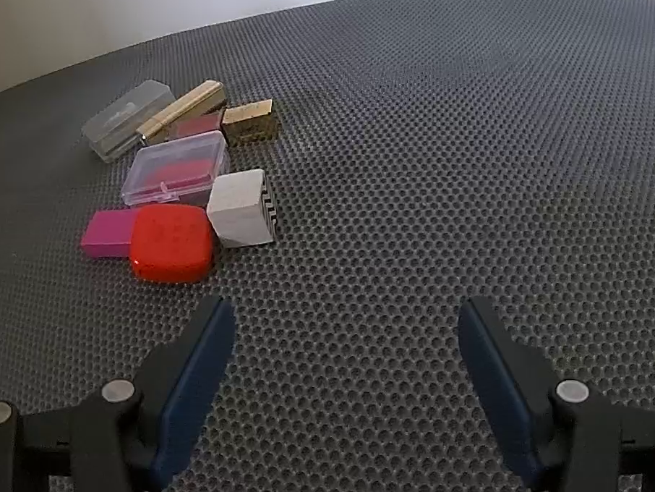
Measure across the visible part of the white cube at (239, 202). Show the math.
Physical size ≈ 4.3 cm
Endpoints: (234, 172), (247, 247)
Size in the image = √((247 − 234)² + (247 − 172)²) = 76 px
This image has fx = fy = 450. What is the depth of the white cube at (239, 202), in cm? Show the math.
Depth = focal length × physical size ÷ size in the image = 450 × 4.3 ÷ 76 = 25.5 cm
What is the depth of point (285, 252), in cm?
24.9
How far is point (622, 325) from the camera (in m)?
0.17
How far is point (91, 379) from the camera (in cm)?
20.2
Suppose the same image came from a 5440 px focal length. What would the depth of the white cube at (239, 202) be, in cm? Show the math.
Depth = focal length × physical size ÷ size in the image = 5440 × 4.3 ÷ 76 = 307.8 cm
